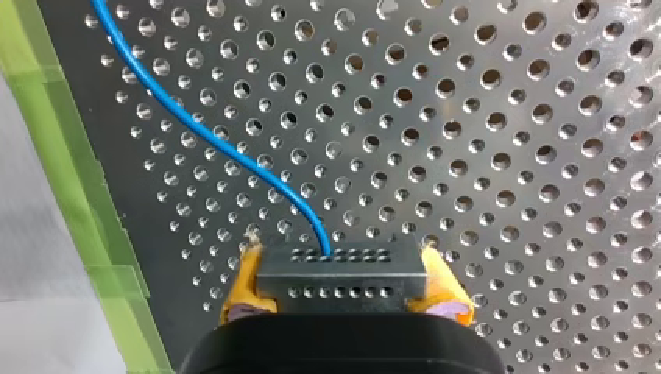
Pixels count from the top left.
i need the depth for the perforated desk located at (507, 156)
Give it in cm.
23.3 centimetres.
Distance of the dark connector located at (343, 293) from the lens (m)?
0.114 metres.
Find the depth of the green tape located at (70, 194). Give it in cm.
29.5 centimetres.
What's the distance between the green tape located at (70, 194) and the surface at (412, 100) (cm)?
21.8 centimetres.
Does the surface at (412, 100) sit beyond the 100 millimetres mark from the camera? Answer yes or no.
Yes.
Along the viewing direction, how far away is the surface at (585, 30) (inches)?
7.8 inches.
